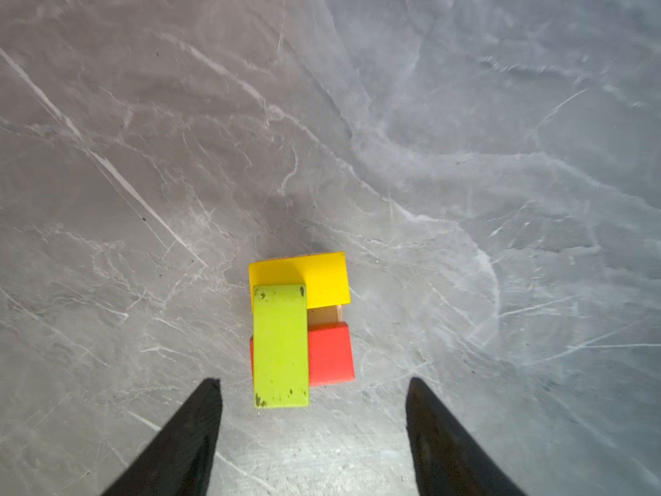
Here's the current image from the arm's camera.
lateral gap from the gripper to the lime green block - left 0.016m
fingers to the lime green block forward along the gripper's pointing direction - 0.056m
